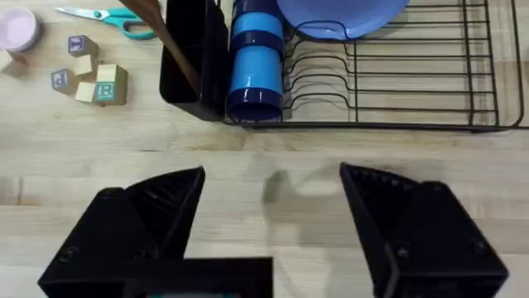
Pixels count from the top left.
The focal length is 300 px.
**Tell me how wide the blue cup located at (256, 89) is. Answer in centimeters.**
6.6 centimeters

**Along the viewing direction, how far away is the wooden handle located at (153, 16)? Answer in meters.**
0.332 meters

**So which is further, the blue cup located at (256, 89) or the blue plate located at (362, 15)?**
the blue plate

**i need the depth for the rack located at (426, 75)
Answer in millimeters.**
452 millimeters

